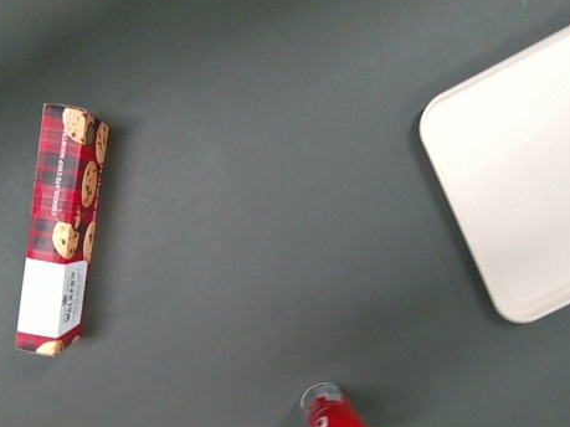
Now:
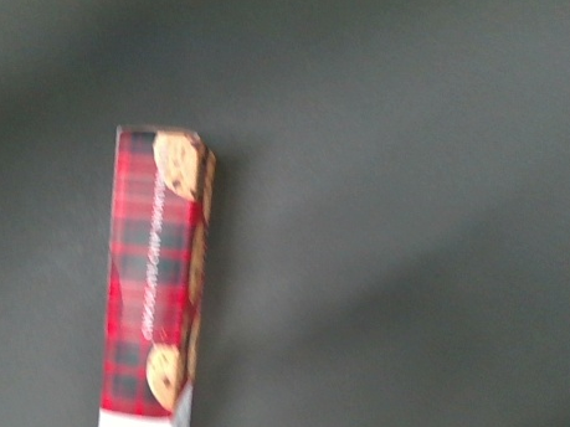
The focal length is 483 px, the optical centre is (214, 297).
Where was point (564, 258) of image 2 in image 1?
[308, 202]
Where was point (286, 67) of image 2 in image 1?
[152, 78]
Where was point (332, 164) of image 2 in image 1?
[177, 137]
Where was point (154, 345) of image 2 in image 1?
[58, 221]
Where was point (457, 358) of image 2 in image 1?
[247, 258]
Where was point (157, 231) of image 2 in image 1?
[62, 158]
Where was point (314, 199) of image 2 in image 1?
[166, 157]
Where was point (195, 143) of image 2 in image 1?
[84, 113]
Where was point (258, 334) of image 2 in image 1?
[131, 237]
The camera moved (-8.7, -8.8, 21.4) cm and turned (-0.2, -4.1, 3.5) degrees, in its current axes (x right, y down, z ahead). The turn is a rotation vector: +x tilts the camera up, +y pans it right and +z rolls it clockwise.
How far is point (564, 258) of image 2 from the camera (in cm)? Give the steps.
In image 1: (308, 202)
Lens distortion: small
With the camera's turn undone = (308, 202) rotated by (0.2, 4.1, -3.5) degrees = (338, 192)
Disparity in x = 338 - 564 = -226 px
Pixels from centre = 338 - 214 = 124 px
Depth = (focal length * move right - pixels from centre * move ahead) / disparity = (483 * (-8.7) - 124 * 21.4) / (-226) = (-4202.1 - 2653.6) / (-226) = -6855.7 / (-226) = 30.3 cm
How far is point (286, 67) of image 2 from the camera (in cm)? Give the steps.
In image 1: (152, 78)
Lens distortion: small
With the camera's turn undone = (152, 78) rotated by (0.2, 4.1, -3.5) degrees = (174, 81)
Disparity in x = 174 - 286 = -112 px
Pixels from centre = 174 - 214 = -40 px
Depth = (focal length * move right - pixels from centre * move ahead) / disparity = (483 * (-8.7) - (-40) * 21.4) / (-112) = (-4202.1 - (-856)) / (-112) = -3346.1 / (-112) = 29.9 cm
